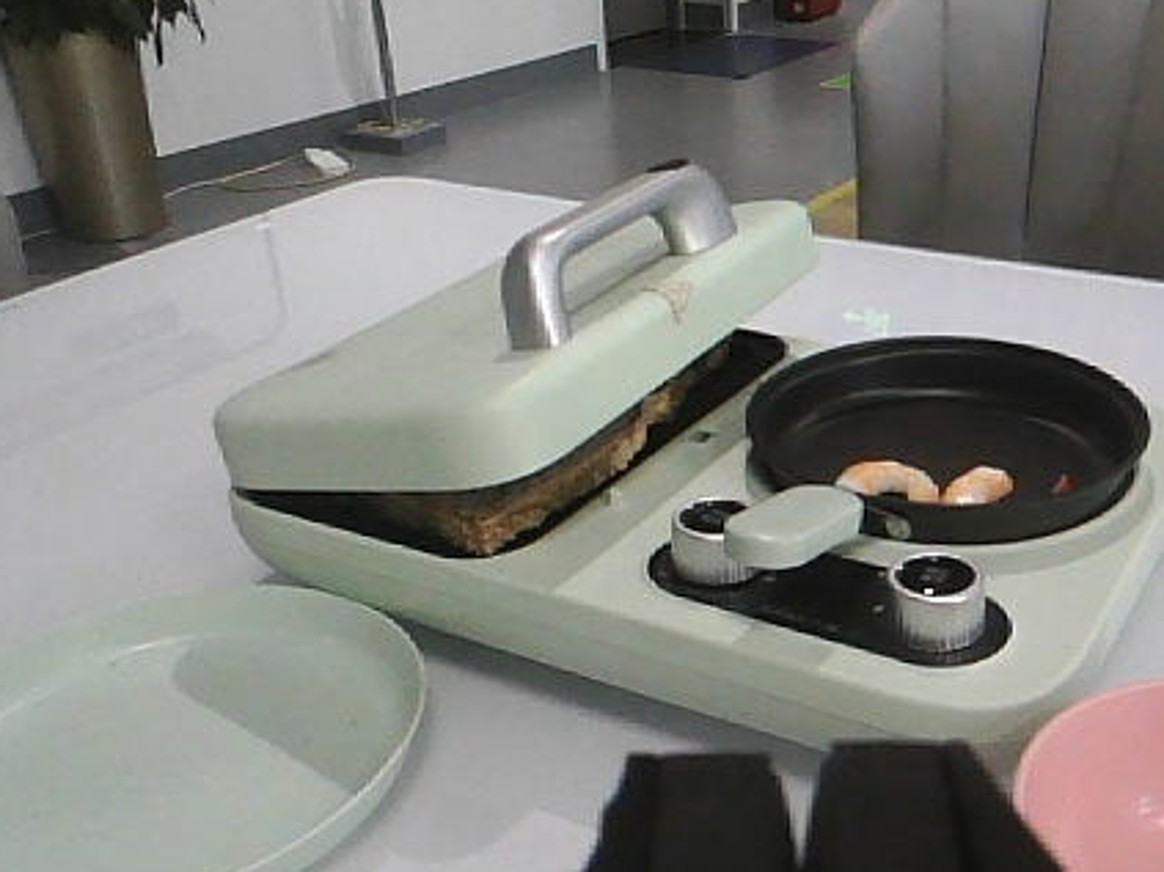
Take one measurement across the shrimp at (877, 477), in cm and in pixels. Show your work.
Physical span ≈ 3.7 cm
Endpoints: (844, 472), (936, 486)
Apparent span = √((936 - 844)² + (486 - 472)²) = 93 px
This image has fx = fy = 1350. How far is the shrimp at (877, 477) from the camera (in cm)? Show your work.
Depth = focal length · physical span / apparent span = 1350 · 3.7 / 93 = 53.7 cm
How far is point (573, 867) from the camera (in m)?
0.44
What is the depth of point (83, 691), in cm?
52.3
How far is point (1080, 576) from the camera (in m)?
0.48
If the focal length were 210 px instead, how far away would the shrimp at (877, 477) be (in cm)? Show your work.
Depth = focal length · physical span / apparent span = 210 · 3.7 / 93 = 8.4 cm
